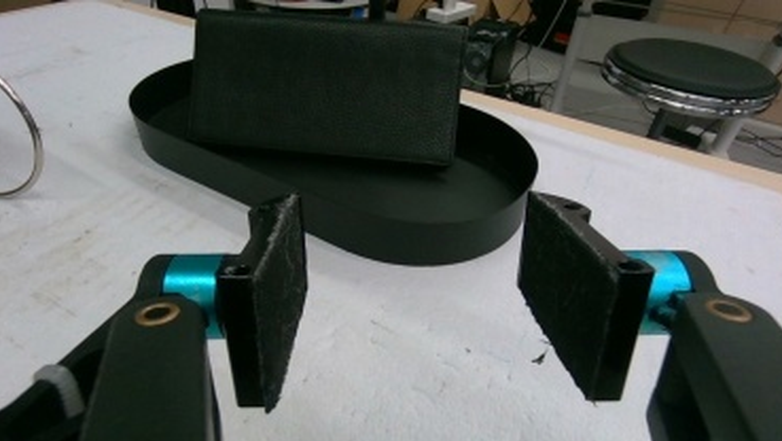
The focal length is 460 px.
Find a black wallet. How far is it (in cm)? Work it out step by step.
Location: (316, 83)
Opposite edges: (194, 72), (458, 96)
Size in the image = sqrt((458 - 194)^2 + (96 - 72)^2) = 265 px
Real size ≈ 18.2 cm
Depth = focal length * real size / size in the image = 460 * 18.2 / 265 = 31.6 cm
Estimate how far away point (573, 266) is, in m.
0.09
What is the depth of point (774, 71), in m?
1.37
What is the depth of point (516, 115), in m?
0.41
